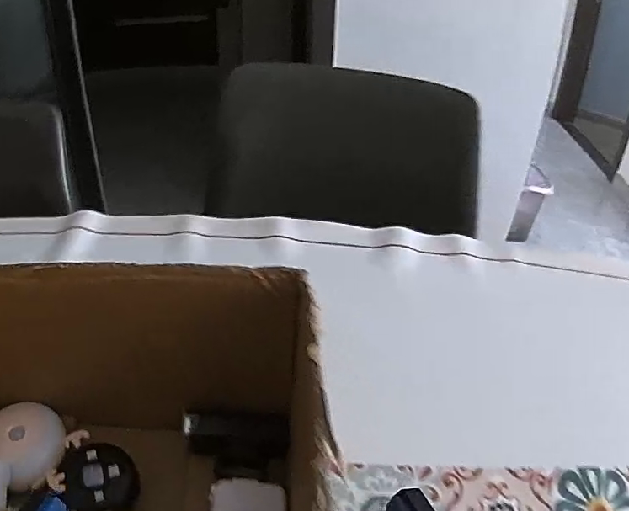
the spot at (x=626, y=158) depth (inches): 97.4
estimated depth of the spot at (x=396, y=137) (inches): 27.9
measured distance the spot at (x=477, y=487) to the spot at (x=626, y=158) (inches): 109.4
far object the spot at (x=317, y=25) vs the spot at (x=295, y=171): spot at (x=317, y=25)
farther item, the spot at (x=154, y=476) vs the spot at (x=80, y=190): spot at (x=80, y=190)
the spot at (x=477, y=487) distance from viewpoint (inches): 13.4
